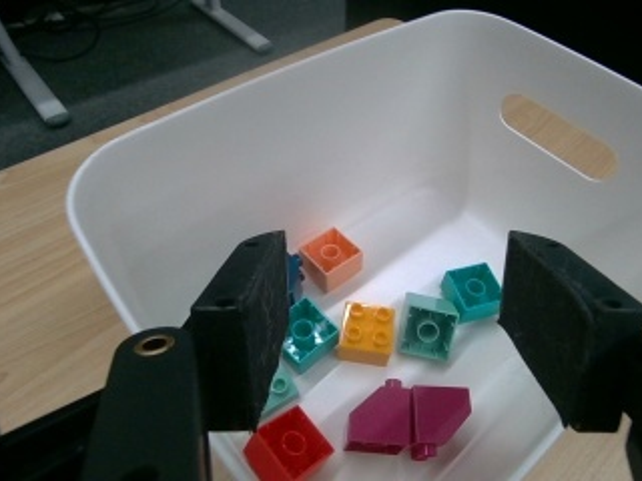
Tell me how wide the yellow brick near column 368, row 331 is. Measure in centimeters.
3 centimeters
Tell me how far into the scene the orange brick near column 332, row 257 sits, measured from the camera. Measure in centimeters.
30 centimeters
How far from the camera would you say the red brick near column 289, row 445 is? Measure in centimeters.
22 centimeters
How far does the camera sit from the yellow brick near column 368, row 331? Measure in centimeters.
26 centimeters
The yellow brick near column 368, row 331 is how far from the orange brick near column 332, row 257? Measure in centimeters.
6 centimeters
